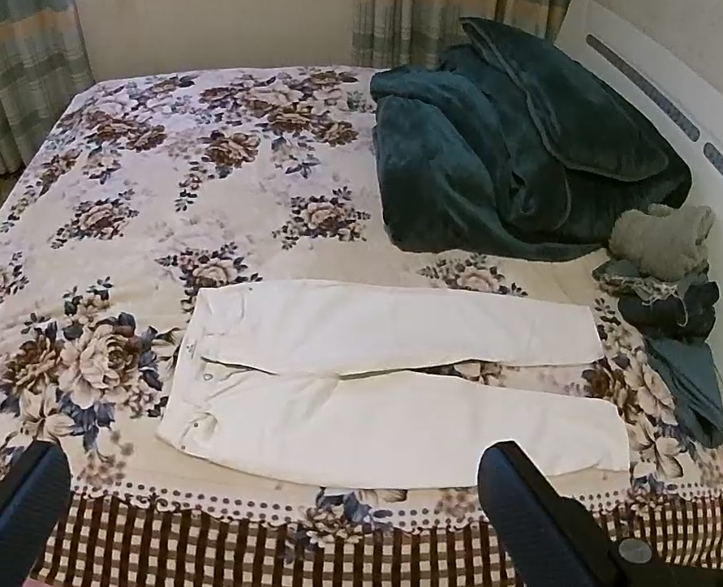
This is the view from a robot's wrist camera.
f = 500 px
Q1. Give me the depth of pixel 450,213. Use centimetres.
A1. Estimated at 102.4 centimetres.

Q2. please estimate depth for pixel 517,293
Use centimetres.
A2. Looks like 102.6 centimetres.

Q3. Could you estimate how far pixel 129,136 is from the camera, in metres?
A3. Close to 1.313 metres.

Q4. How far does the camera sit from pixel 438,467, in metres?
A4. 0.752 metres.

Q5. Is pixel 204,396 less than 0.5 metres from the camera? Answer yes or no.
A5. no

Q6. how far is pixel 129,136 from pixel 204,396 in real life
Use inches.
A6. Somewhere around 37.0 inches.

